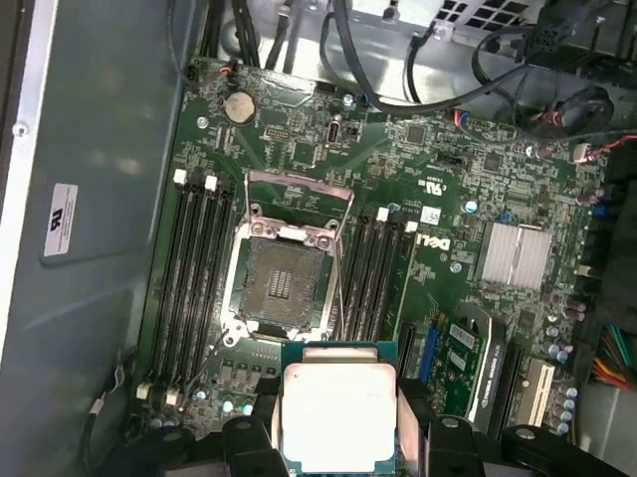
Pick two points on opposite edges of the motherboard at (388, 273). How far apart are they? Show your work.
Real span ≈ 31.6 cm
Opposite edges: (156, 245), (587, 297)
Span in the image = √((587 - 156)² + (297 - 245)²) = 434 px
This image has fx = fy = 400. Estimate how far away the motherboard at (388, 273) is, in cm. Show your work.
Distance from the camera = focal length · real span / span in the image = 400 · 31.6 / 434 = 29.1 cm
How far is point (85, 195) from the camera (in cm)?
17.9
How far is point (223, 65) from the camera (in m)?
0.27
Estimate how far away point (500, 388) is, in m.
0.29
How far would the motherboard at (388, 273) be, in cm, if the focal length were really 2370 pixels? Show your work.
Distance from the camera = focal length · real span / span in the image = 2370 · 31.6 / 434 = 172.6 cm
